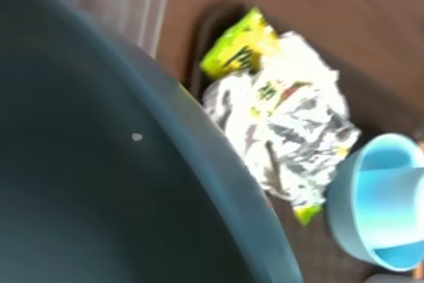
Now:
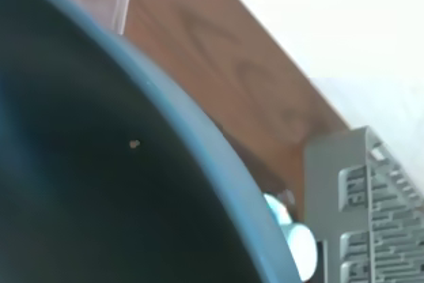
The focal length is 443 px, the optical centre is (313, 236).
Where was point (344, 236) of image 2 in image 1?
out of view
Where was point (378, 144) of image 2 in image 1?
out of view
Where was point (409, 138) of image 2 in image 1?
out of view
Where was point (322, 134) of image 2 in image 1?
out of view
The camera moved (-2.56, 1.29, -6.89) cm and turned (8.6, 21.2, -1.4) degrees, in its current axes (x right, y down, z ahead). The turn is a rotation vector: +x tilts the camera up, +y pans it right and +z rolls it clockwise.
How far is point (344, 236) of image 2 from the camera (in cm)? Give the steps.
Same point in image 1: out of view, so can't triangulate
Depth by eye ≈ 60.4 cm
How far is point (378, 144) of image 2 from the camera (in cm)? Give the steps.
Same point in image 1: out of view, so can't triangulate
Depth by eye ≈ 68.2 cm
